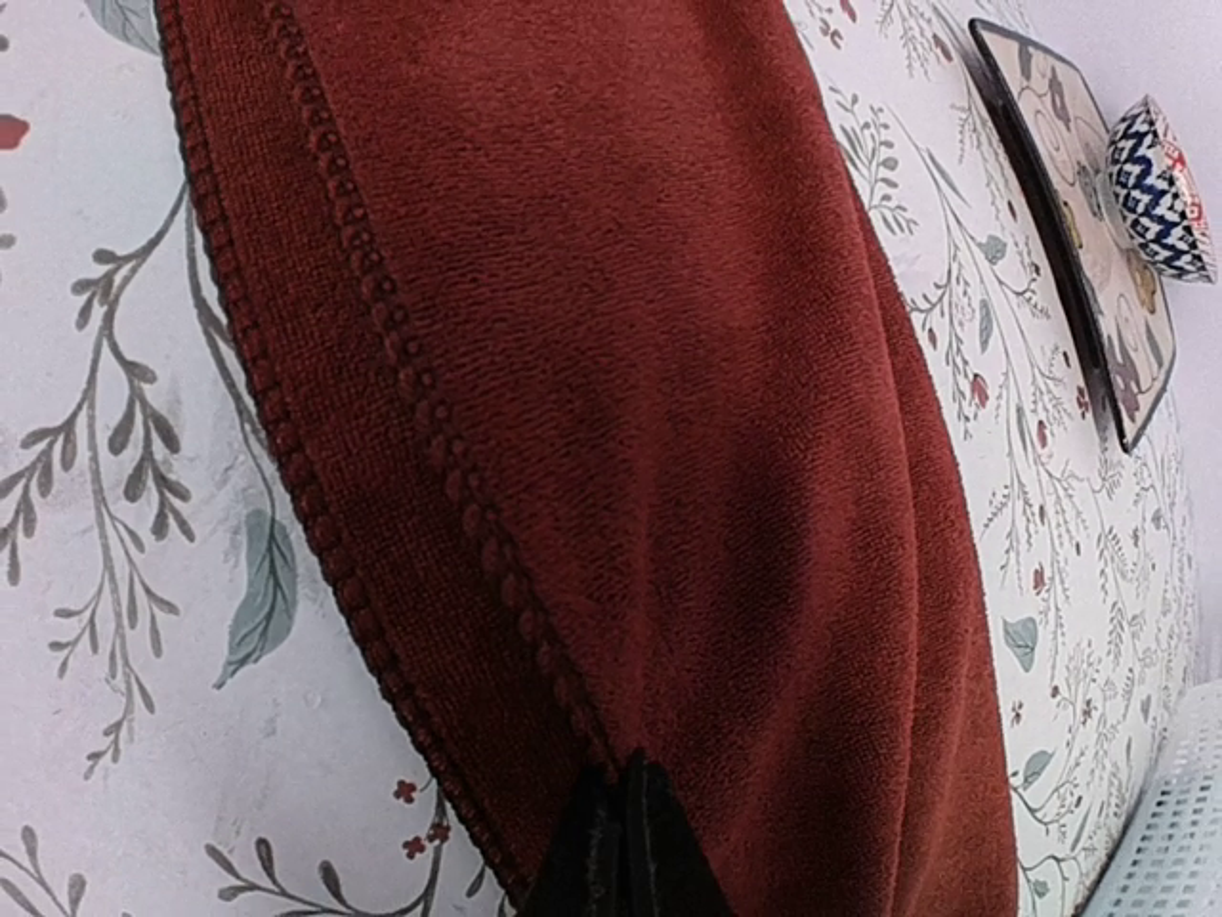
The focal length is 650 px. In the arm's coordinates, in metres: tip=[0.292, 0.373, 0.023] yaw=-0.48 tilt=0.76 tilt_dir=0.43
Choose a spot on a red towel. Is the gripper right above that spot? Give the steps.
Red towel: at (592, 386)
Going straight down, the gripper lands at: (579, 761)
Offset right in the picture ≈ 0.000 m
Offset up in the picture ≈ 0.064 m
Picture right, in the arm's axes = (cos(yaw), sin(yaw)) = (cos(-0.48), sin(-0.48)) = (0.887, -0.462)
Picture up, in the arm's axes = (-sin(yaw), cos(yaw)) = (0.462, 0.887)
Move = offset right × picture right + offset up × picture up = 0.000 × (0.887, -0.462) + 0.064 × (0.462, 0.887) = (0.030, 0.057) m
New position = tip + move = (0.292, 0.373) + (0.030, 0.057) = (0.322, 0.430) m
Length of the move = √(0.030² + 0.057²) = 0.064 m
Lined up (within 0.02 m)? 0.064 ≥ 0.02, so no
